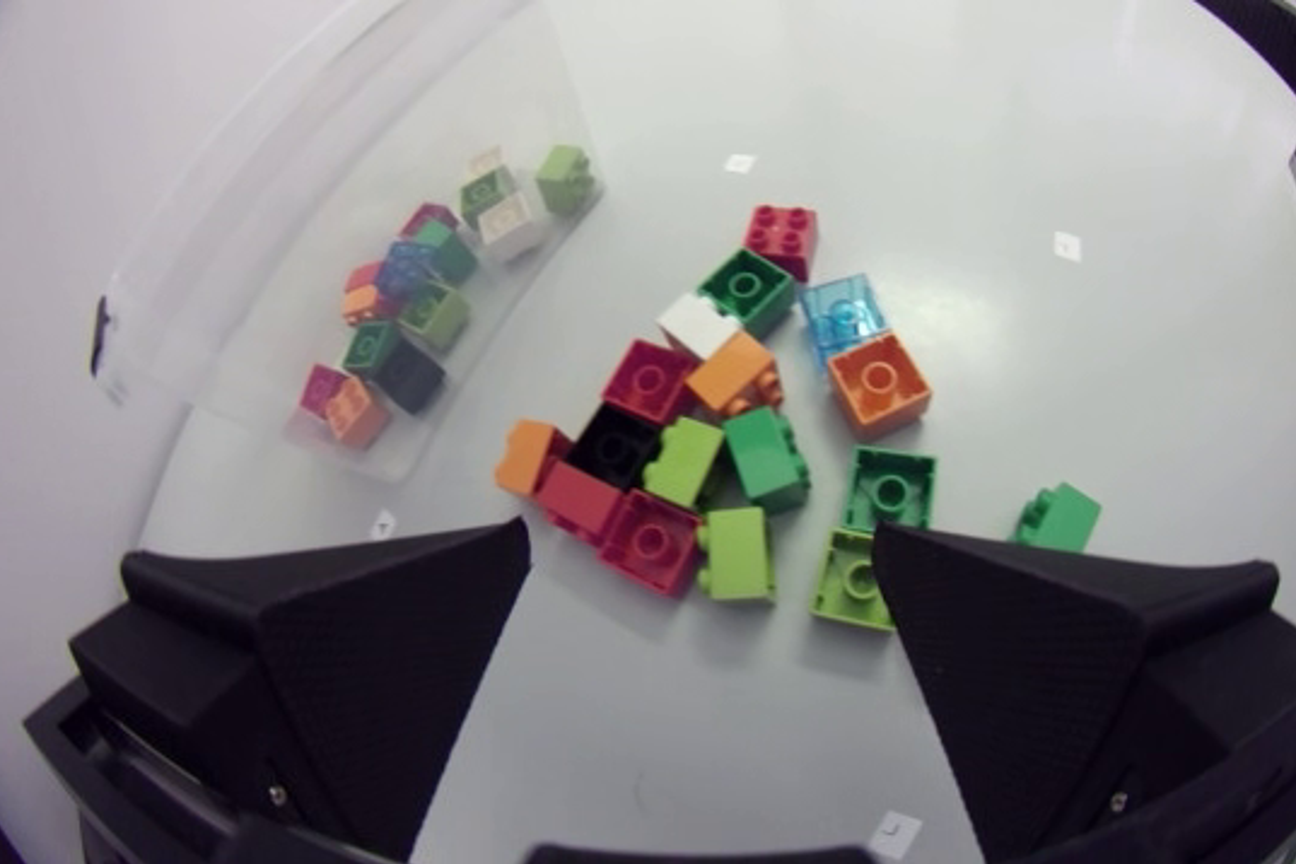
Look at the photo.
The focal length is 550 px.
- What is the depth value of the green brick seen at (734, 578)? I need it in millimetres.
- 176 mm.
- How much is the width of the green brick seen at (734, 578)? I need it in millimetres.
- 21 mm.
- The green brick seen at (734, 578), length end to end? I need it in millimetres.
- 31 mm.
